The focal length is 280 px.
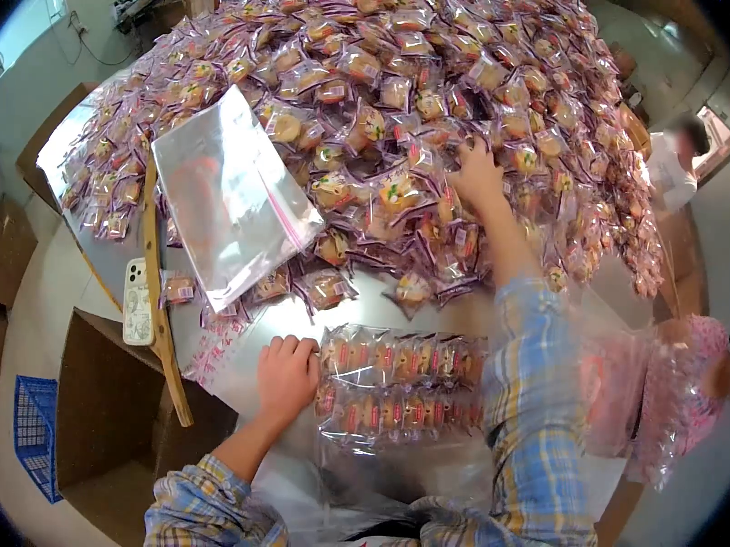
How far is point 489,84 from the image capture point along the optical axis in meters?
0.388

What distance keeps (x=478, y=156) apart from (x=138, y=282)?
2.194 feet

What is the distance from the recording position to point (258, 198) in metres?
0.386

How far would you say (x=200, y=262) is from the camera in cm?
40.2

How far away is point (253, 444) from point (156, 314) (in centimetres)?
28.9

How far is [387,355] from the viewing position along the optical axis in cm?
40.6

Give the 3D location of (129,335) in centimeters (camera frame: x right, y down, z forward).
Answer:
(-43.6, 11.8, 37.5)

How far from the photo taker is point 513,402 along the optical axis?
22.2 centimetres

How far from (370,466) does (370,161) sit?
0.559 metres

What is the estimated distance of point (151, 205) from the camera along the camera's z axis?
0.433 meters

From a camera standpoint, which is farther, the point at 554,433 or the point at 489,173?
the point at 489,173

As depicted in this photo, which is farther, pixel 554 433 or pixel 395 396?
pixel 395 396

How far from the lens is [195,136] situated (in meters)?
0.430

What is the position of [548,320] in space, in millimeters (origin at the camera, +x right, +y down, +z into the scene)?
(195, 50, 249)

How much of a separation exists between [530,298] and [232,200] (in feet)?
1.427

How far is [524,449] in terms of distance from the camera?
0.605 feet

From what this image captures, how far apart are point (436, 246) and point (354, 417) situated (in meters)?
0.284

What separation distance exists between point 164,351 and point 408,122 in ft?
1.881

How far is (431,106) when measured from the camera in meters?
0.419

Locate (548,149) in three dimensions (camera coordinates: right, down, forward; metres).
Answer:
(0.371, -0.249, 0.436)
